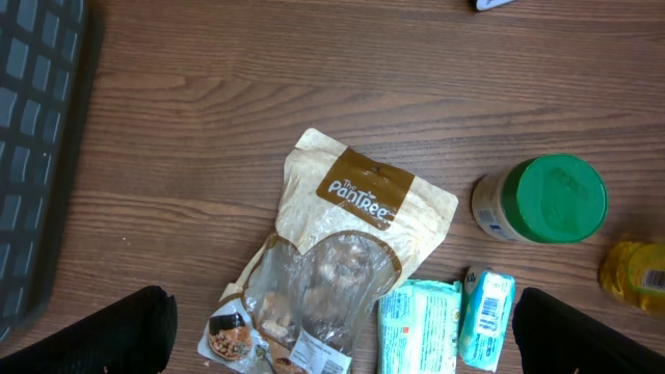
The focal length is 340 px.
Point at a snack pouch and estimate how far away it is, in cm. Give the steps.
Location: (419, 308)
Opposite edges: (378, 326), (458, 326)
Size in pixels = 458 − 378 = 80 px
Real size ≈ 6.7 cm
Depth = focal length × real size ÷ size in pixels = 340 × 6.7 ÷ 80 = 28.5 cm
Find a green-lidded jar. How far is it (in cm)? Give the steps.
Location: (538, 202)
Opposite edges: (539, 157), (539, 242)
Size in pixels = 242 − 157 = 85 px
Real size ≈ 6.2 cm
Depth = focal length × real size ÷ size in pixels = 340 × 6.2 ÷ 85 = 24.8 cm
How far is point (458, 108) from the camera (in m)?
0.34
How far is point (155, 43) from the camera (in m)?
0.34
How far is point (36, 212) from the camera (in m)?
0.27
